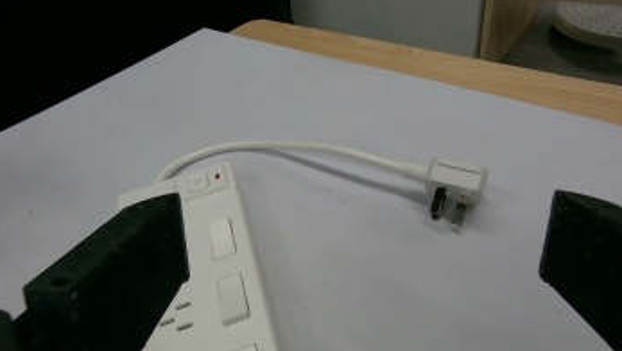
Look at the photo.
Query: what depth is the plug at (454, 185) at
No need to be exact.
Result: 0.23 metres
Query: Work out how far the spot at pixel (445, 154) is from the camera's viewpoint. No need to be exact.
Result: 0.30 metres
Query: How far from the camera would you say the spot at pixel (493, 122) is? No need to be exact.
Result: 0.32 metres
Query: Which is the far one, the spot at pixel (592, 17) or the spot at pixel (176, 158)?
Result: The spot at pixel (592, 17)
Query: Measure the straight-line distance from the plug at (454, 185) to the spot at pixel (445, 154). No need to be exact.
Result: 0.07 metres
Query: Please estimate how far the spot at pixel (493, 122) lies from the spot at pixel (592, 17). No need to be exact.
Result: 1.59 metres
